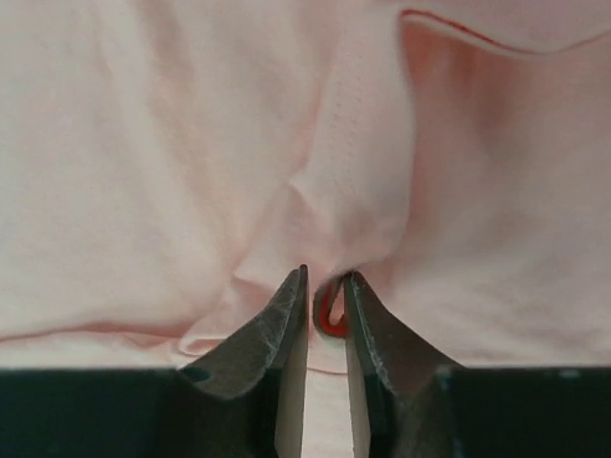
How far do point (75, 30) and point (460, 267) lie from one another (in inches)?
6.33

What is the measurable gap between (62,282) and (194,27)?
0.454 ft

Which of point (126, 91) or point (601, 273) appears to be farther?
point (126, 91)

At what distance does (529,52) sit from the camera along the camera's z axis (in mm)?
126

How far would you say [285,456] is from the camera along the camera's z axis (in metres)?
0.08

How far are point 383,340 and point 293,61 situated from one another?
98mm

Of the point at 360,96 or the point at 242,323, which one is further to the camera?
the point at 242,323

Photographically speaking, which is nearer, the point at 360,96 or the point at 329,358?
the point at 360,96

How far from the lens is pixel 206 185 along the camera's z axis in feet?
0.60

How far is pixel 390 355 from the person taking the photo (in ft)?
0.27

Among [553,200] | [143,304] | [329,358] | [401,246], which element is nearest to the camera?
[553,200]

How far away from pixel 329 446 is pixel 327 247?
98 millimetres

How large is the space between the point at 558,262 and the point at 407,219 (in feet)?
0.16

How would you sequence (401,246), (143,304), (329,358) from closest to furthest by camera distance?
(401,246) → (329,358) → (143,304)

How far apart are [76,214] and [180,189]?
0.06 m

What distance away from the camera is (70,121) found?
194 millimetres

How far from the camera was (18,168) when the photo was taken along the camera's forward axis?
0.703 feet

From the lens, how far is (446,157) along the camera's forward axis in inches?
5.75

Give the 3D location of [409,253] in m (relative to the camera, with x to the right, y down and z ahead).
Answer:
(0.035, 0.008, 0.162)

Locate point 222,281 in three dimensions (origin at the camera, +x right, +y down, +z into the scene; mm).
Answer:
(-33, 21, 197)

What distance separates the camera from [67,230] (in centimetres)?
21.7

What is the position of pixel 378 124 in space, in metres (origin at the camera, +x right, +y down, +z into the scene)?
(0.022, -0.031, 0.142)

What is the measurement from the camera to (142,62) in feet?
0.57
